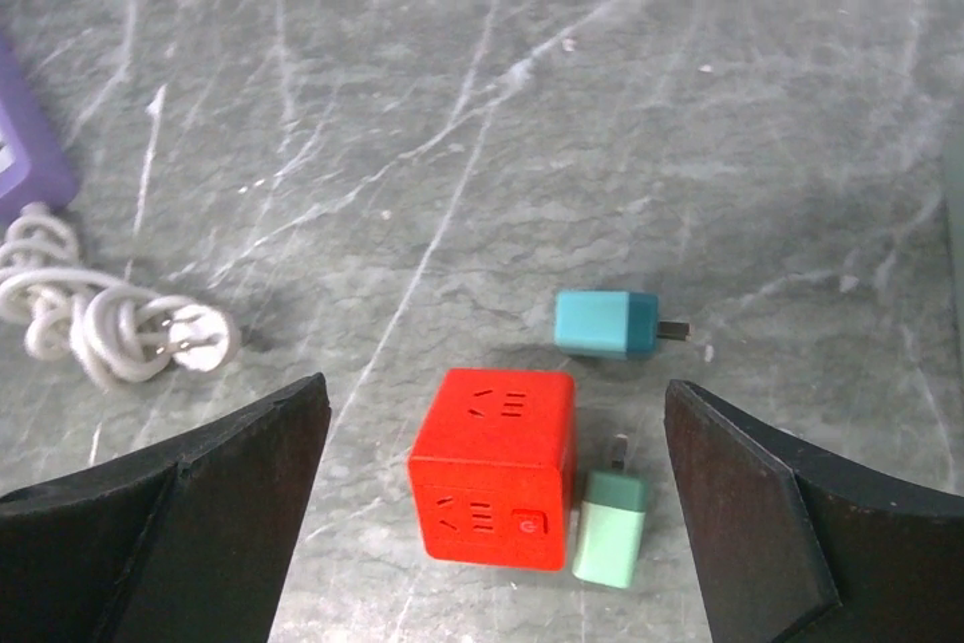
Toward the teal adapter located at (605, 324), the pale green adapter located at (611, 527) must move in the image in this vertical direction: up.
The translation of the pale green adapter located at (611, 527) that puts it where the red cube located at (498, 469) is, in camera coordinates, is 4.6 cm to the left, 3.1 cm up and 2.6 cm back.
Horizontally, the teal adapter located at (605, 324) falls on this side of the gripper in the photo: right
